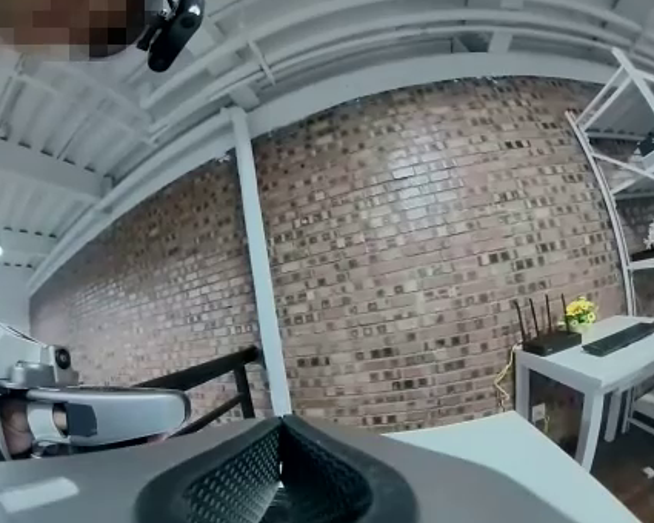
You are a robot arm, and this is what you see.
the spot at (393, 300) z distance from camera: 1151 mm
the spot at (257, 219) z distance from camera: 1221 mm
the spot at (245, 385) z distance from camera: 1029 mm
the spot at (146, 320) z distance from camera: 1448 mm
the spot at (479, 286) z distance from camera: 1081 mm
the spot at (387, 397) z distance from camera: 1054 mm
